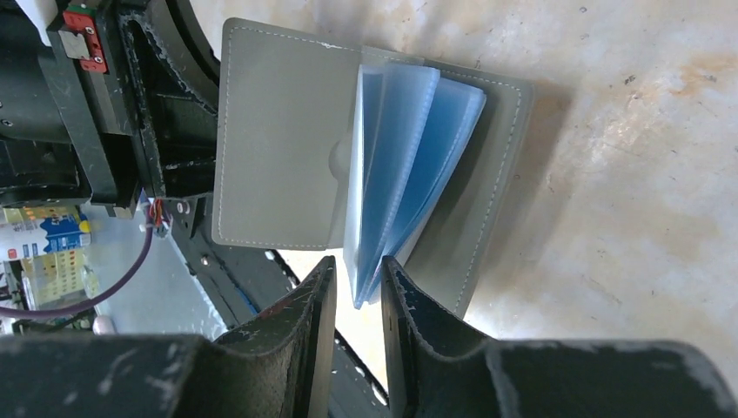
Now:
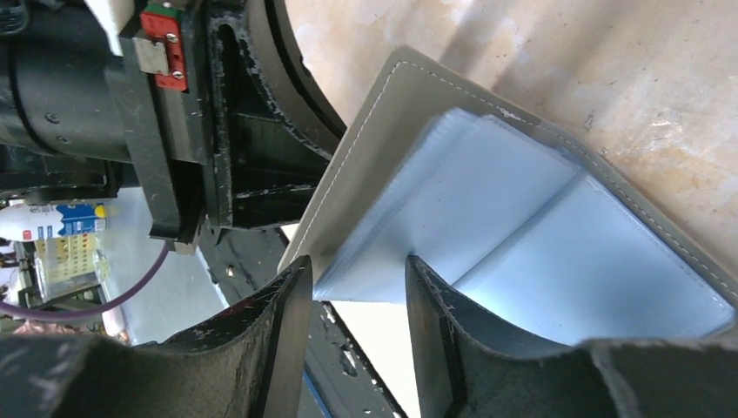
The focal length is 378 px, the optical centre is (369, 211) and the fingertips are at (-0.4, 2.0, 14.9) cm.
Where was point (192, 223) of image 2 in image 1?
[128, 191]
